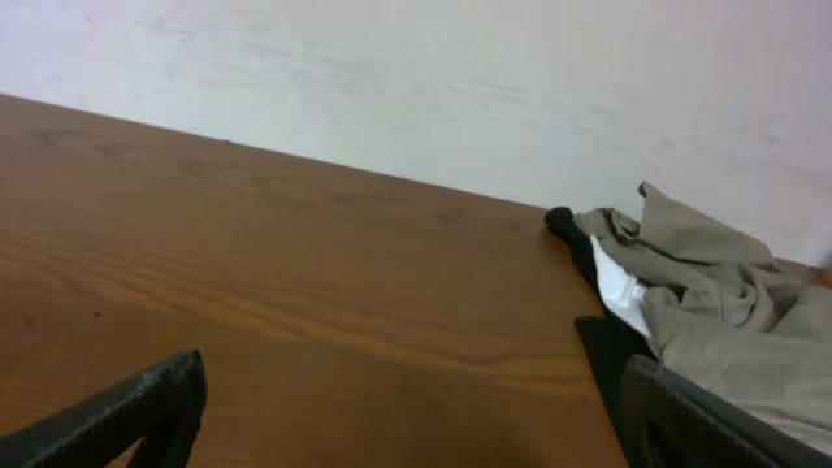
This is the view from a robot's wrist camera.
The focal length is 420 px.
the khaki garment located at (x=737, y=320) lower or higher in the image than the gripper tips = higher
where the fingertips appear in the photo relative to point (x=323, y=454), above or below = above
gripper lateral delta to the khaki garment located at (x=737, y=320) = right 10.0 inches
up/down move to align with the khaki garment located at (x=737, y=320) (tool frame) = down 5.1 inches
